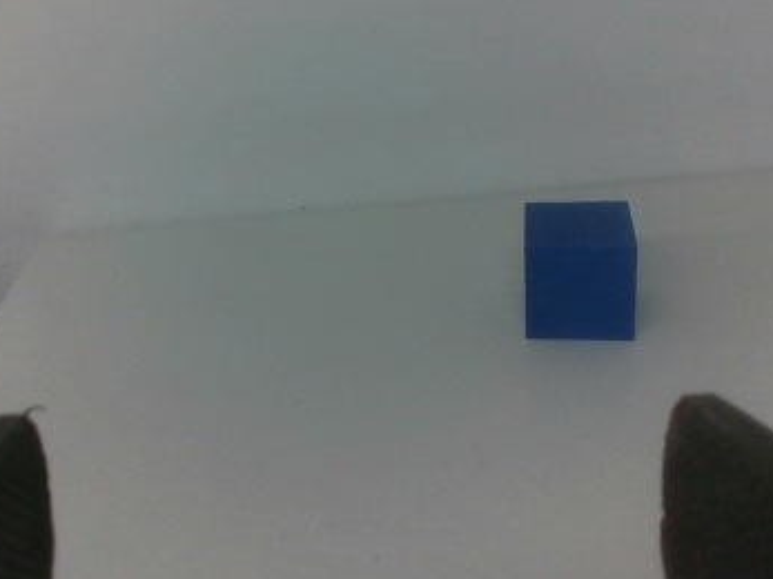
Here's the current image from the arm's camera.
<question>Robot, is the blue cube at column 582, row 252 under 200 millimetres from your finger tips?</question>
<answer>no</answer>
